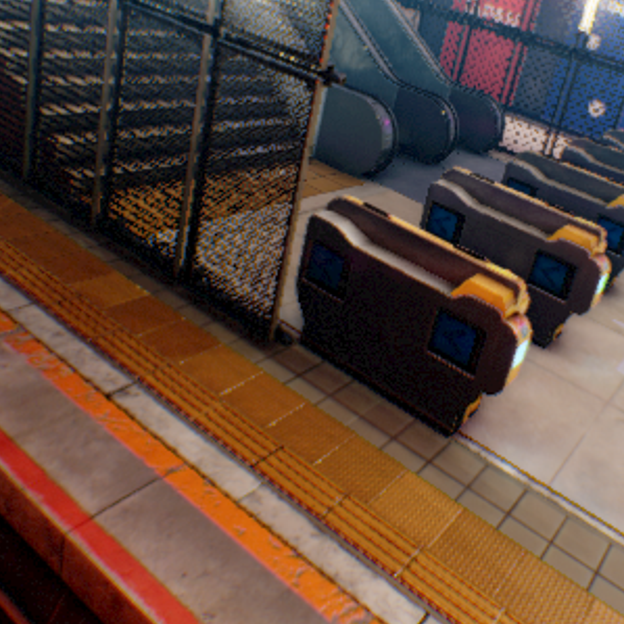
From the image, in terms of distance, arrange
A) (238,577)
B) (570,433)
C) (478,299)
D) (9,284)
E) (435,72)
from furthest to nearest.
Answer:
(435,72) > (9,284) > (570,433) > (478,299) > (238,577)

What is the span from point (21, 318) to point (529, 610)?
449 centimetres

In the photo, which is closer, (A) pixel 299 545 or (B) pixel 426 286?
(A) pixel 299 545

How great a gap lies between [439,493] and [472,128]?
9652 mm

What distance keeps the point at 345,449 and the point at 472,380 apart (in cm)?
108

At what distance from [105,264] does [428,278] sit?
3395 mm

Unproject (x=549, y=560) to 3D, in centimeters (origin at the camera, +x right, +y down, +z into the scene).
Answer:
(164, 165, 466)

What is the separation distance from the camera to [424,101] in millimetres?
11355

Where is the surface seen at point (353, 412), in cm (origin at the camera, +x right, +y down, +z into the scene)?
(39, 77, 570)

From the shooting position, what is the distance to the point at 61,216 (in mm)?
7841

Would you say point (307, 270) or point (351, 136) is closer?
point (307, 270)

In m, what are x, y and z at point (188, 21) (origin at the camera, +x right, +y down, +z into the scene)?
(-1.08, -2.60, 5.93)

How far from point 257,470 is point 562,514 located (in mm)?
2231

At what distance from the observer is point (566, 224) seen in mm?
6506

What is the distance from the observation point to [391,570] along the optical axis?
4.47 metres

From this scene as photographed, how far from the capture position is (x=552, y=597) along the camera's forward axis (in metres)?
4.41

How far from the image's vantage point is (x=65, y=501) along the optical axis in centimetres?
469

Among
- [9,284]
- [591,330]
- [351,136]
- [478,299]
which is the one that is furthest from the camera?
[351,136]

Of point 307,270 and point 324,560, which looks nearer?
point 324,560

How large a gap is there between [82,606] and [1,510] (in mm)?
929

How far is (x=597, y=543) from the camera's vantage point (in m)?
4.82

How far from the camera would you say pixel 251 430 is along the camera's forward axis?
5.37 m

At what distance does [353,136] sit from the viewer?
10234 millimetres
